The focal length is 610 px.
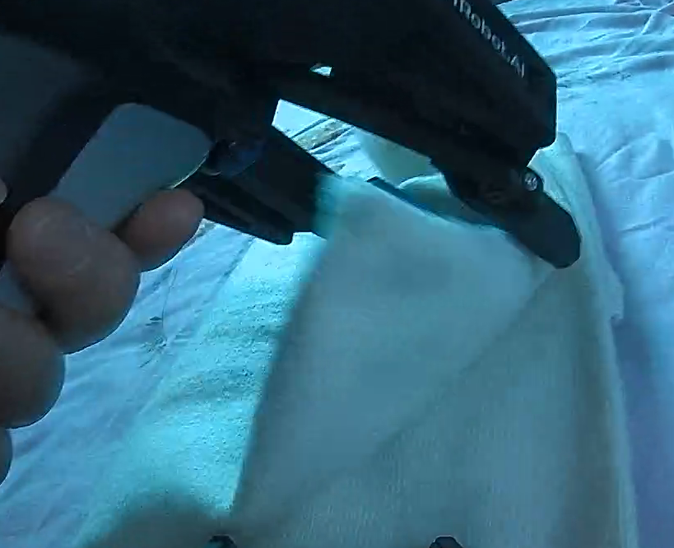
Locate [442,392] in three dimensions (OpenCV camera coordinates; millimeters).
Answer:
(31, 34, 176)

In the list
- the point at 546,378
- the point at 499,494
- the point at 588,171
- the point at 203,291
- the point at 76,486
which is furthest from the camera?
the point at 203,291

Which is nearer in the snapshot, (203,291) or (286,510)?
(286,510)

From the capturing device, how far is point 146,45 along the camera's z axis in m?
0.098

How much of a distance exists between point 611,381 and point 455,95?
99 millimetres

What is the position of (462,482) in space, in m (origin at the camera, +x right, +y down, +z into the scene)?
(0.034, 0.056, 0.157)

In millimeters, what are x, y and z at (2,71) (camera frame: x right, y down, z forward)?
(-56, -38, 91)

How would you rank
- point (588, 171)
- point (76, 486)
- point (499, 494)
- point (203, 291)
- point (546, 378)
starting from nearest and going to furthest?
point (499, 494)
point (546, 378)
point (76, 486)
point (588, 171)
point (203, 291)

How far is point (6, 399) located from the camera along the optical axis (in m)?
0.089

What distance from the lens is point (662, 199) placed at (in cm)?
26.3

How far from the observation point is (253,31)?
10.3 centimetres

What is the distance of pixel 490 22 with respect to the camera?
0.113 metres

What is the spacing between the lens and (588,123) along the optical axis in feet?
1.205

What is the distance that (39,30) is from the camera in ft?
0.300

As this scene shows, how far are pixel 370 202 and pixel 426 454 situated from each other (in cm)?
7.3

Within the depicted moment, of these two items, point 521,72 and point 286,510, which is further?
point 286,510

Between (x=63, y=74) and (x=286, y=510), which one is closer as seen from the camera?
(x=63, y=74)

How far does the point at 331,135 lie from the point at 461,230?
1.564ft

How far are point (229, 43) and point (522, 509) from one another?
12.9cm

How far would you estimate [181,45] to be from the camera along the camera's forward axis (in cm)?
10.2

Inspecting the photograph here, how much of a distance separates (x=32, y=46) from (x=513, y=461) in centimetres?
15.1

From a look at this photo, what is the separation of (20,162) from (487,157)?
0.101 metres

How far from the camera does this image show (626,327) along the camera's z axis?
202 millimetres
